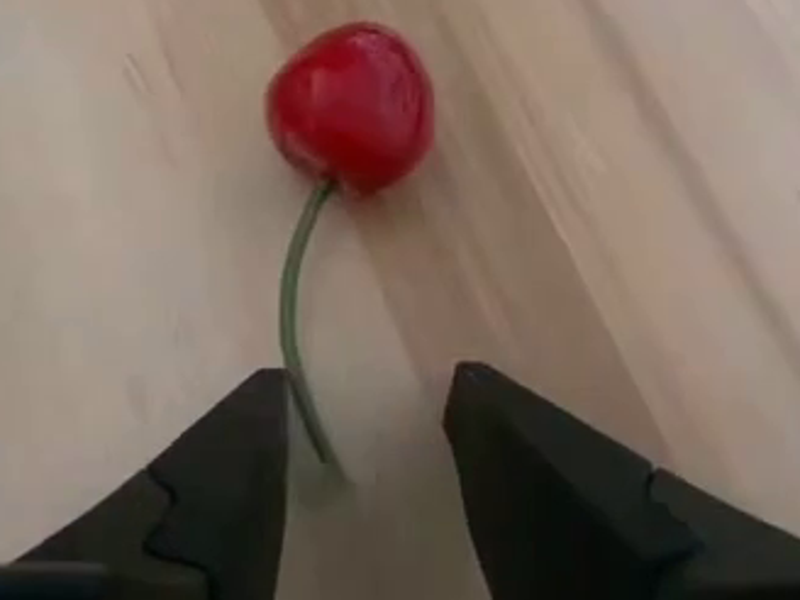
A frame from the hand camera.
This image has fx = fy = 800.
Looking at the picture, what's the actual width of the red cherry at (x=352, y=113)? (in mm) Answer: I'd say 20 millimeters.
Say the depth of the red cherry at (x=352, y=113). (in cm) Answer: The camera is 9.6 centimeters from the red cherry at (x=352, y=113).
